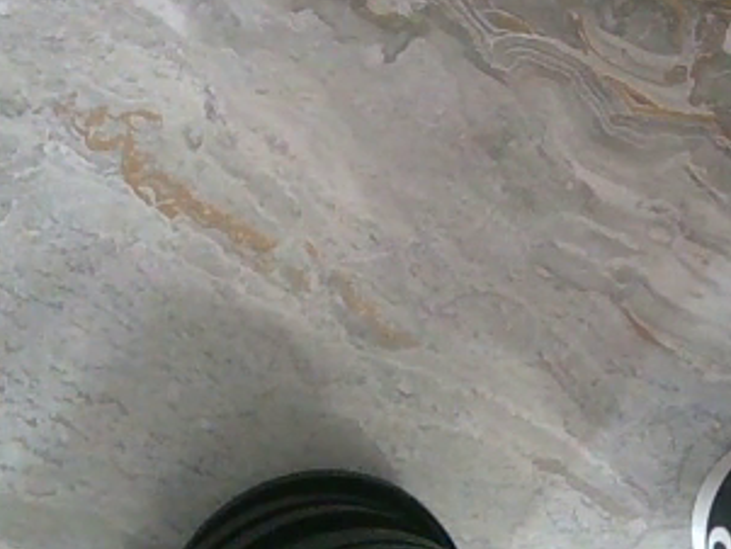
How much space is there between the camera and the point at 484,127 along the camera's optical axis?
30.4 centimetres

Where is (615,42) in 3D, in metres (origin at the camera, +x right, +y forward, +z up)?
(0.085, 0.313, 0.079)

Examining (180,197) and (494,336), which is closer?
(180,197)

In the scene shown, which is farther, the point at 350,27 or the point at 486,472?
the point at 486,472

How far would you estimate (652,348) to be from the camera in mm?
325

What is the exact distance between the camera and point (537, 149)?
309 mm

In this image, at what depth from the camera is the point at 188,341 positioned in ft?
0.944

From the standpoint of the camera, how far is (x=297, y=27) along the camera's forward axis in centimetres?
28.8

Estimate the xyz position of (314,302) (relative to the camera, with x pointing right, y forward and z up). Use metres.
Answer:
(-0.015, 0.296, -0.008)

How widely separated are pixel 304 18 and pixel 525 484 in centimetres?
16.6

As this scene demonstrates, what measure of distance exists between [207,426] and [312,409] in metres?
0.031

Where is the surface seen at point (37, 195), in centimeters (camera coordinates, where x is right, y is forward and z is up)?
(-8.9, 27.5, 2.2)

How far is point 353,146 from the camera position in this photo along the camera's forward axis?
0.967ft

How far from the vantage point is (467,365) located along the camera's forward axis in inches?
12.16

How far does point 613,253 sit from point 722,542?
106 millimetres

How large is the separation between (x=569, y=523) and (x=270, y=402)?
0.366ft

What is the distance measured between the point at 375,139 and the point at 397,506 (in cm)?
11.0

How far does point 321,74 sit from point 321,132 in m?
0.018

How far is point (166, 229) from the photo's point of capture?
284mm

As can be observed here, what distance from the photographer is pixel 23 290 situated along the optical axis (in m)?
0.276
